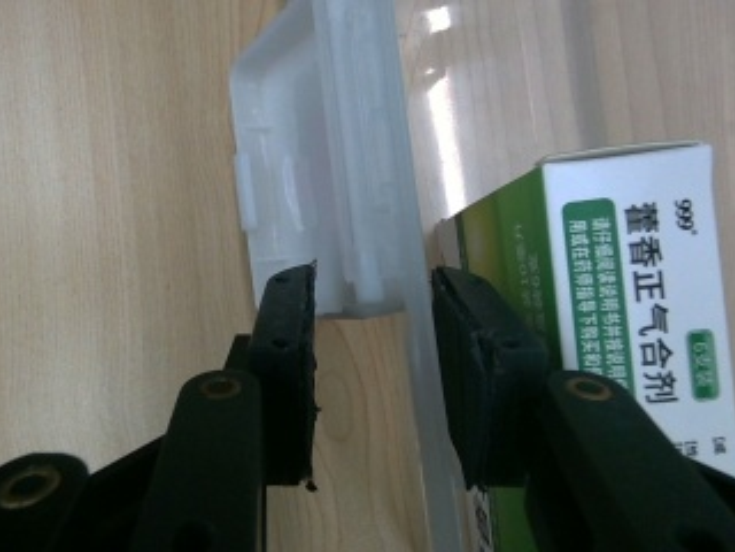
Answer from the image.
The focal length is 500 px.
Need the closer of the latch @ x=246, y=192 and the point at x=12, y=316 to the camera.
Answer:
Looks like the latch @ x=246, y=192.
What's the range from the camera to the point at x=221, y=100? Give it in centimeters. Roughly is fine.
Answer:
About 18 centimeters.
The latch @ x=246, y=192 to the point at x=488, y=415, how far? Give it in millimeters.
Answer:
The distance is about 80 millimeters.
